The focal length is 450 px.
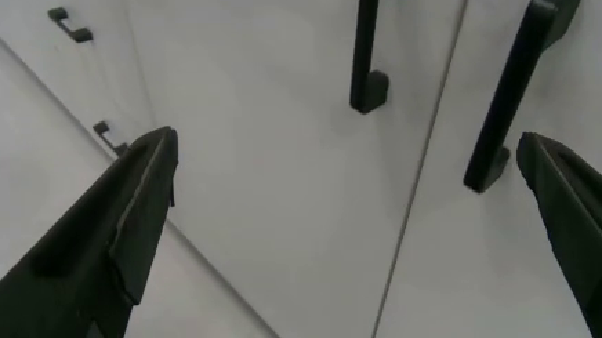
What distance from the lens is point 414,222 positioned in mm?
315

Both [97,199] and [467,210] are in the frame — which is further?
[467,210]

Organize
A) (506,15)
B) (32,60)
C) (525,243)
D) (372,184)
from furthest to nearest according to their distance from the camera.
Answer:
1. (32,60)
2. (372,184)
3. (525,243)
4. (506,15)

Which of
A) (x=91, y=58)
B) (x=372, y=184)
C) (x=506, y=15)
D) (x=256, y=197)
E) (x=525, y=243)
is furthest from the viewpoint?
(x=91, y=58)

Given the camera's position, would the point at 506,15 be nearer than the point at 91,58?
Yes

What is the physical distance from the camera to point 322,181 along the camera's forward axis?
0.374m

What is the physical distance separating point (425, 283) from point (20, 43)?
1.116m

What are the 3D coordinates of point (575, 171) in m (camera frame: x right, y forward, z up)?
(0.062, 0.100, -0.001)

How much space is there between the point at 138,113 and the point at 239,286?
0.960 feet

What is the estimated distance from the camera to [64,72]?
87.8 centimetres

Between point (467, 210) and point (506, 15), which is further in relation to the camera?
point (467, 210)

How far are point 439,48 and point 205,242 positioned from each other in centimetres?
54.9

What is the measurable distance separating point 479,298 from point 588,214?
0.236m

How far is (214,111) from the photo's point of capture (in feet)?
1.507

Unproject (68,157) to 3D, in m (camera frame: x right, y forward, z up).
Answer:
(-0.540, 1.063, 0.027)

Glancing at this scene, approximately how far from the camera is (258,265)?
0.581m

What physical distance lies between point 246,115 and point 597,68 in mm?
290

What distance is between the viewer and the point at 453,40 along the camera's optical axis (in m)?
0.224

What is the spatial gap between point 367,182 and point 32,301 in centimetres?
27.3

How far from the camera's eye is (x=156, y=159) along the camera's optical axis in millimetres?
109

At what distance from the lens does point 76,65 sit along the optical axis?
78.6cm

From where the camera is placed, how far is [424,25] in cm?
23.1

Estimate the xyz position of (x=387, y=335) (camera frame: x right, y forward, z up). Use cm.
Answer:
(8.0, 42.0, -15.4)
